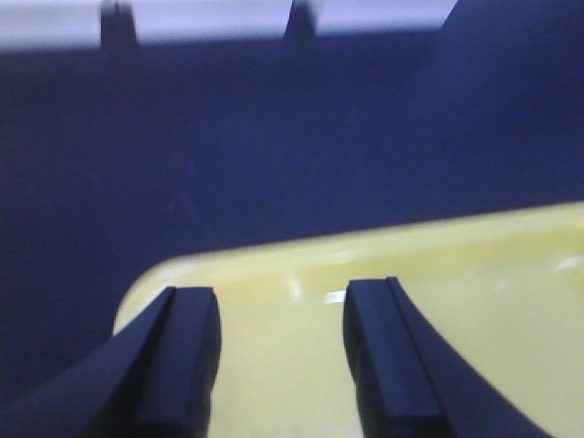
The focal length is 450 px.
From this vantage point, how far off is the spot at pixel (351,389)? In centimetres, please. Roughly 25.8 cm.
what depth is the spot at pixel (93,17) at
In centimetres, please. Roughly 36.3 cm.
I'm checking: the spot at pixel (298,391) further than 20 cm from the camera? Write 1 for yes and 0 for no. 1
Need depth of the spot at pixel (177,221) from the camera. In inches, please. Roughly 12.0 in.
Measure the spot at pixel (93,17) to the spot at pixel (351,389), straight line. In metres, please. Roughly 0.336 m.
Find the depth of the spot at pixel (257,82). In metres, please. Roughly 0.390 m.
